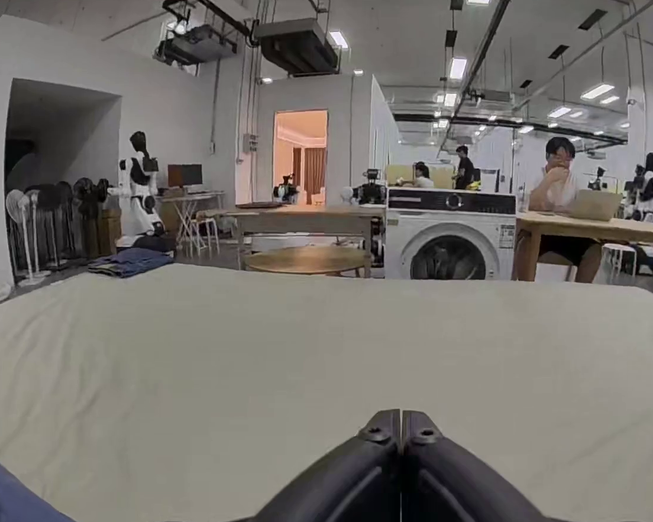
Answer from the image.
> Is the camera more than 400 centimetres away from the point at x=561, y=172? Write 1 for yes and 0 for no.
0
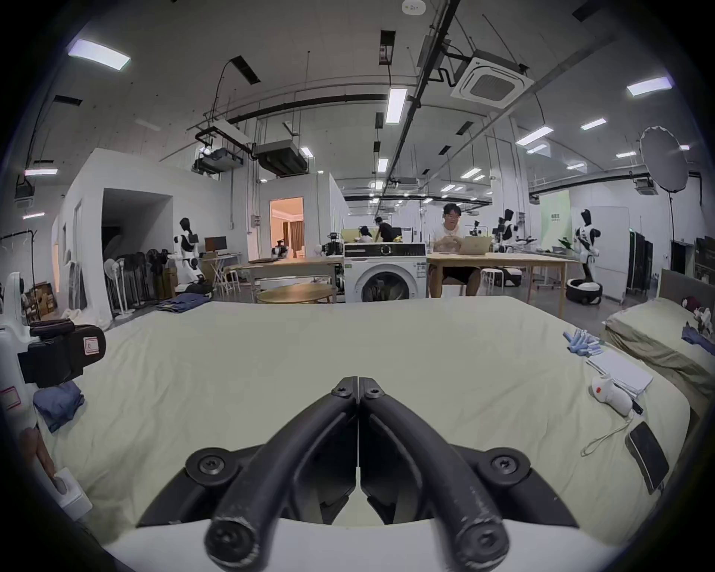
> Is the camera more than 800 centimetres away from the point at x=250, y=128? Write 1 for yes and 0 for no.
0
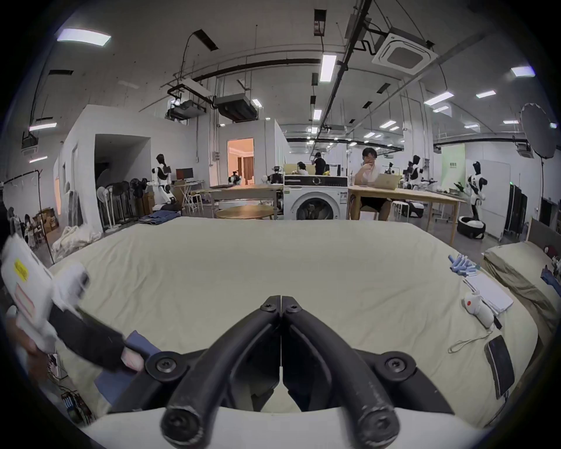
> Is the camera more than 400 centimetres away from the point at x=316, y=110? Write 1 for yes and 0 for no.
1
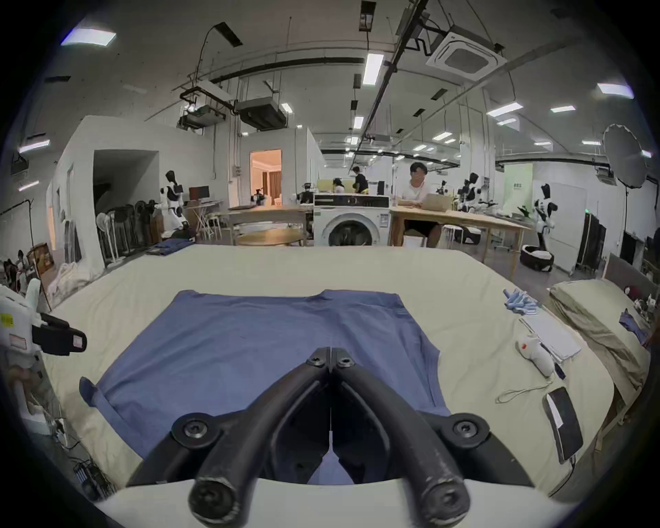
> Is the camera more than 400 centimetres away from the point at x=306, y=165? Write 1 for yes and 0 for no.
1
